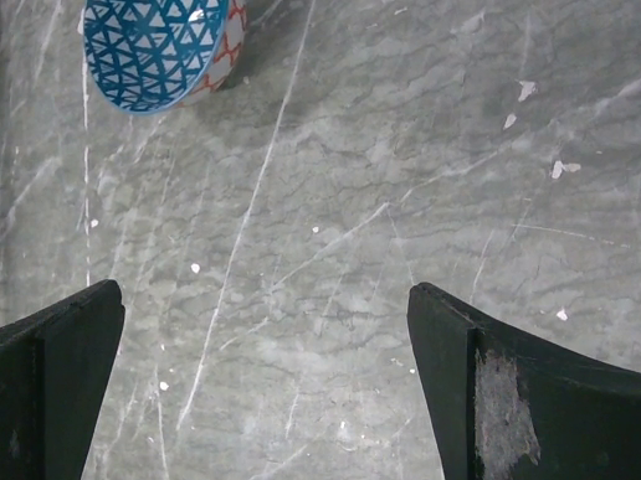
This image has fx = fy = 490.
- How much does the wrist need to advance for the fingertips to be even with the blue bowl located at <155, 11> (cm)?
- 24 centimeters in the pointing direction.
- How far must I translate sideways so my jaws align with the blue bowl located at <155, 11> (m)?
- 0.08 meters left to line up with the blue bowl located at <155, 11>.
